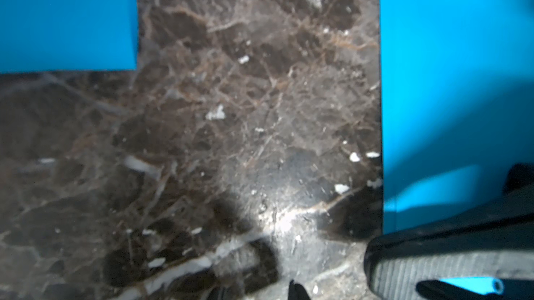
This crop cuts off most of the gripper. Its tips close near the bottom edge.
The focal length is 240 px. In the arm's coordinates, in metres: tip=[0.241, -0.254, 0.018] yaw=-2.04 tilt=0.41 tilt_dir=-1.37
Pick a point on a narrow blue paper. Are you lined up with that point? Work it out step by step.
Narrow blue paper: pixel (476, 60)
Spot straight below the gripper: (250, 287)
Gap right in the picture ≈ 0.101 m
Gap up in the picture ≈ 0.085 m
Picture right, in the arm's axes = (cos(yaw), sin(yaw)) = (cos(-2.04), sin(-2.04)) = (-0.452, -0.892)
Picture up, in the arm's axes = (-sin(yaw), cos(yaw)) = (0.892, -0.452)
Move = gap right * picture right + gap up * picture up = 0.101 * (-0.452, -0.892) + 0.085 * (0.892, -0.452) = (0.030, -0.129) m
Goal = tip + move = (0.241, -0.254) + (0.030, -0.129) = (0.271, -0.383) m
Distance to move = sqrt(0.030^2 + (-0.129)^2) = 0.132 m
Lined up (within 0.02 m)? 0.132 >= 0.02, so no
